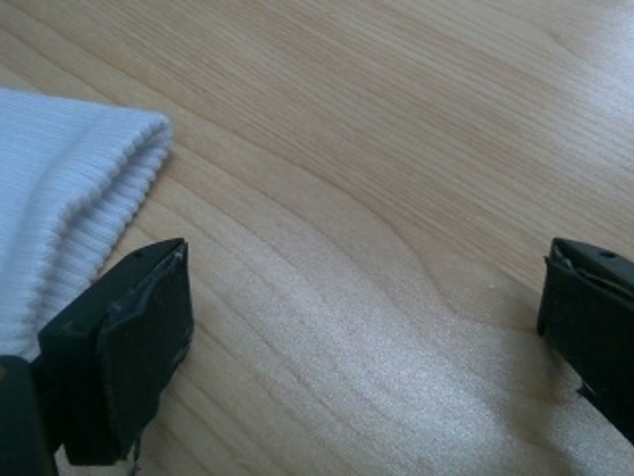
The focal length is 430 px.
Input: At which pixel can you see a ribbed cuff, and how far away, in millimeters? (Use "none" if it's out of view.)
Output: (18, 217), 111 mm
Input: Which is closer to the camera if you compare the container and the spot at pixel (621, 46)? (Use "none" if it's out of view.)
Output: none
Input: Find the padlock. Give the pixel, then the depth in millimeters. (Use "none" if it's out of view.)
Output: none
